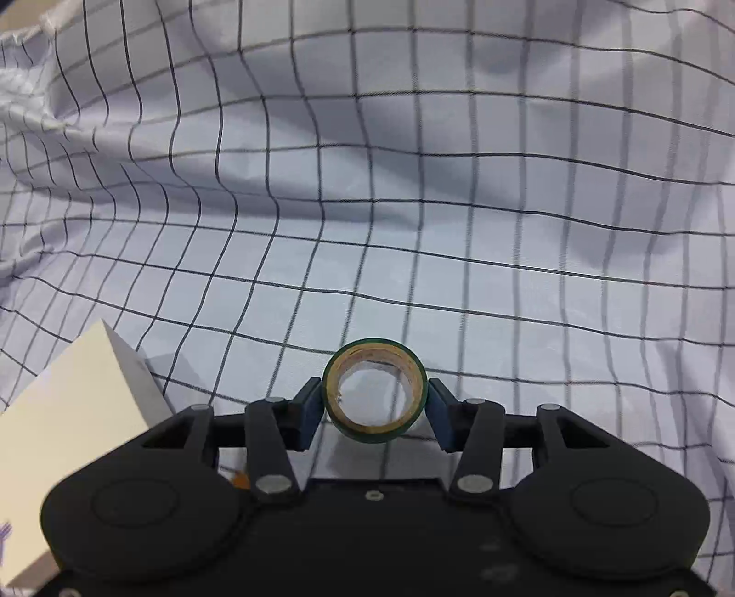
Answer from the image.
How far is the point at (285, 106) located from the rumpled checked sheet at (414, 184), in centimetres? 9.4 cm
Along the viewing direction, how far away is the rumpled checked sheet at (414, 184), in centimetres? 20.6 cm
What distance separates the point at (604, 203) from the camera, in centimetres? 18.0 cm
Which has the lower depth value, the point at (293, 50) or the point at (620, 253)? the point at (293, 50)
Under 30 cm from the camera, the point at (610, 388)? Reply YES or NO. YES
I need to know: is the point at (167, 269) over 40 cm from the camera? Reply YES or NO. NO
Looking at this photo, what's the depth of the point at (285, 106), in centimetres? 17.5 cm
